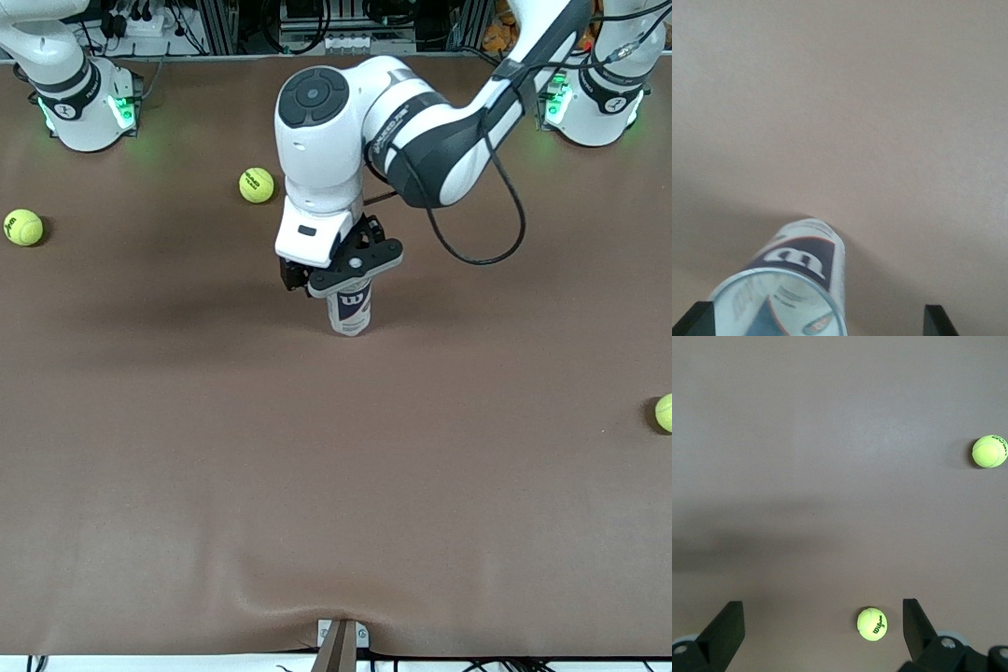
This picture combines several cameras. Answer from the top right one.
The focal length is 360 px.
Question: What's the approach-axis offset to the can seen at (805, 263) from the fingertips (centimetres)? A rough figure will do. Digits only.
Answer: 5

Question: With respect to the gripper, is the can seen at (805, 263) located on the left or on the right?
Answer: left

